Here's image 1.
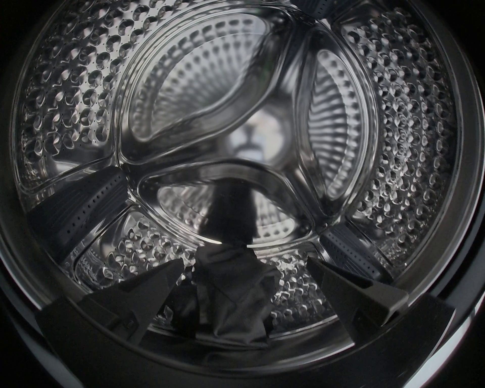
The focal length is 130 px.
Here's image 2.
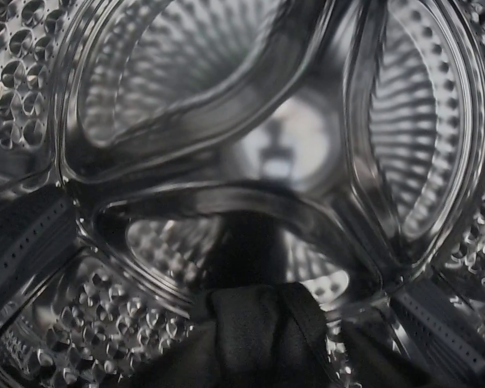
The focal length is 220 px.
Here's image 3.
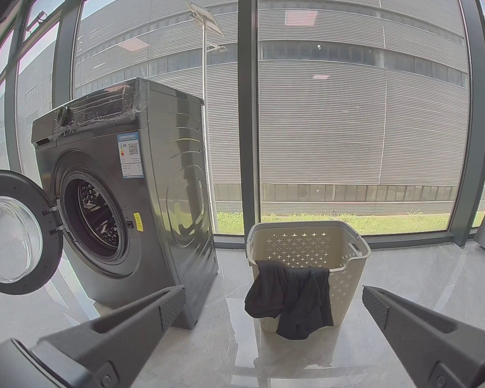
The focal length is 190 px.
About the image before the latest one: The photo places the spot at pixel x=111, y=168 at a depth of 21.8 centimetres.
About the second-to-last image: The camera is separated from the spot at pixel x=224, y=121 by 18.1 centimetres.
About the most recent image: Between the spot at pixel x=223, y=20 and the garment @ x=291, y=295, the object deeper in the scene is the spot at pixel x=223, y=20.
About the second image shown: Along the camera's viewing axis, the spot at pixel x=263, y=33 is 15.9 centimetres out.
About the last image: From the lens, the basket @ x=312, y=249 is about 74.1 centimetres away.
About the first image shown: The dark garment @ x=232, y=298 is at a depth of 10.9 centimetres.
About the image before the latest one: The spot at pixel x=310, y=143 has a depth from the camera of 17.5 centimetres.
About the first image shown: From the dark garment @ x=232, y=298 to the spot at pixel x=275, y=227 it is 18.5 centimetres.
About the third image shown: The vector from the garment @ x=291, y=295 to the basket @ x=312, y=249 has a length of 31.4 centimetres.
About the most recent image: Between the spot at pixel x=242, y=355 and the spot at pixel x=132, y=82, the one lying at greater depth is the spot at pixel x=242, y=355.
